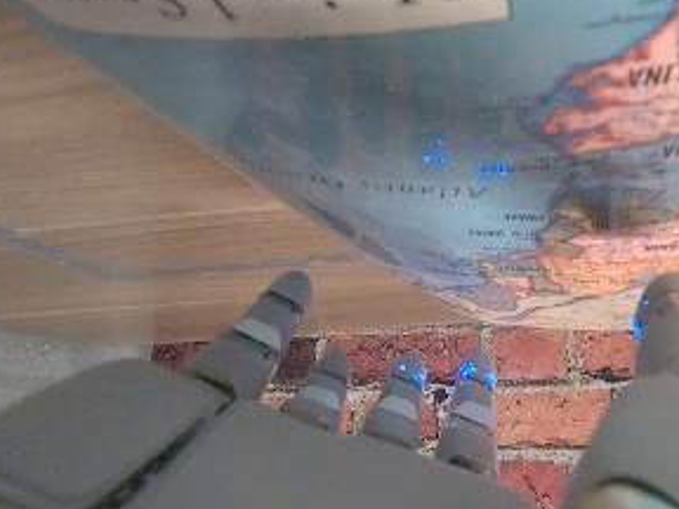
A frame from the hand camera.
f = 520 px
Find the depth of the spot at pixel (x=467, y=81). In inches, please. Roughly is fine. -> 4 in.
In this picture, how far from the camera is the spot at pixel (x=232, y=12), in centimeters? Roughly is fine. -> 10 cm.
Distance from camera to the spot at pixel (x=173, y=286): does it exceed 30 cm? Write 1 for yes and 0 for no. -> 1
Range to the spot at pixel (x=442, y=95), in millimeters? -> 108 mm.
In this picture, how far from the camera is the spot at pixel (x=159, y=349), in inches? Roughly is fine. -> 28 in.
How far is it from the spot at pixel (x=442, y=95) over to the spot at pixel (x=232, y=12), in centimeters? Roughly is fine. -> 4 cm.
